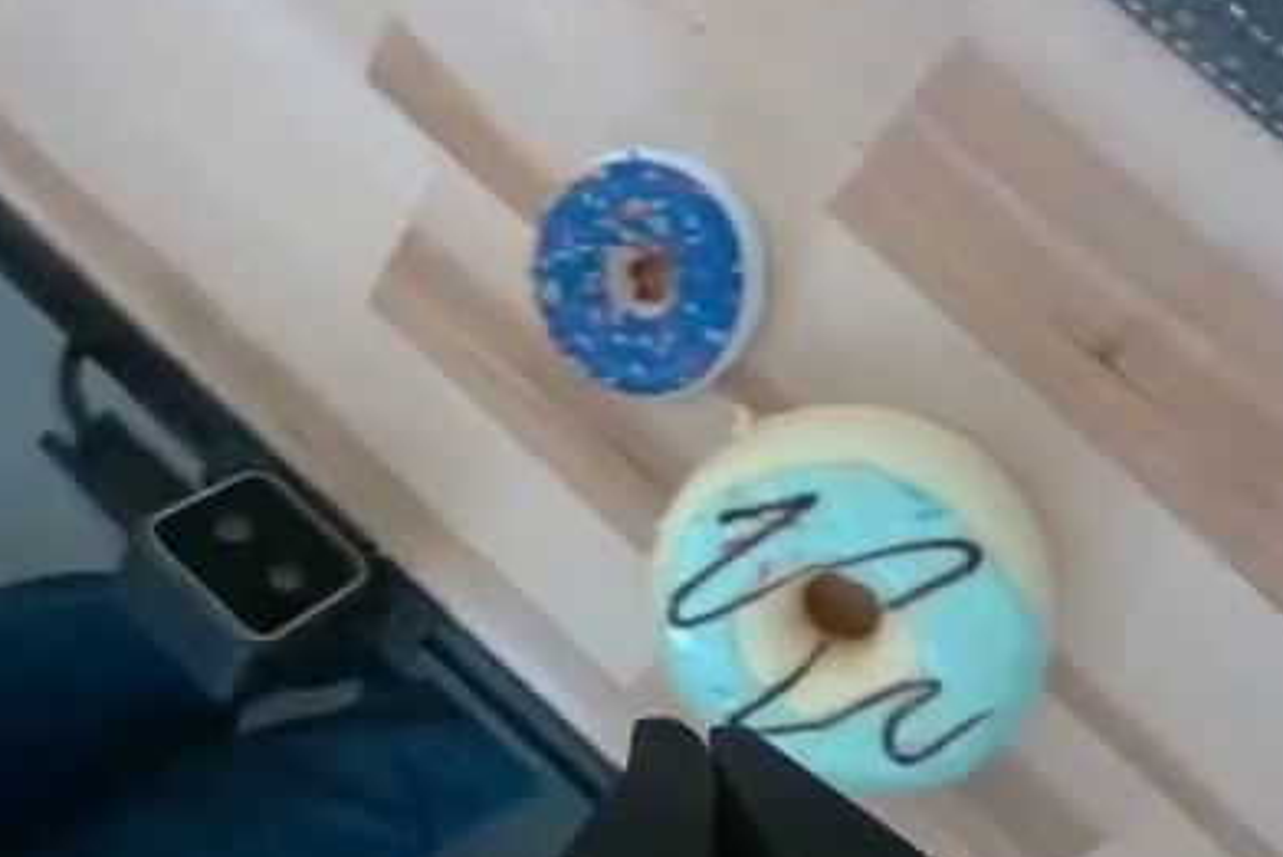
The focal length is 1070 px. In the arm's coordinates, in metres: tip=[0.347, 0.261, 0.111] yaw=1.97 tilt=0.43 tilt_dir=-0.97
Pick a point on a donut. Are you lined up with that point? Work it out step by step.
Donut: at (851, 572)
Spot straight below the gripper: (897, 467)
Error right in the picture ≈ -0.007 m
Error up in the picture ≈ -0.021 m
Picture right, in the arm's axes = (cos(yaw), sin(yaw)) = (cos(1.97), sin(1.97)) = (-0.389, 0.921)
Picture up, in the arm's axes = (-sin(yaw), cos(yaw)) = (-0.921, -0.389)
Move = error right × picture right + error up × picture up = -0.007 × (-0.389, 0.921) + (-0.021) × (-0.921, -0.389) = (0.022, 0.002) m
Target = tip + move = (0.347, 0.261) + (0.022, 0.002) = (0.369, 0.263) m
Distance to move = √(0.022² + 0.002²) = 0.022 m
Lined up (within 0.02 m)? 0.022 ≥ 0.02, so no
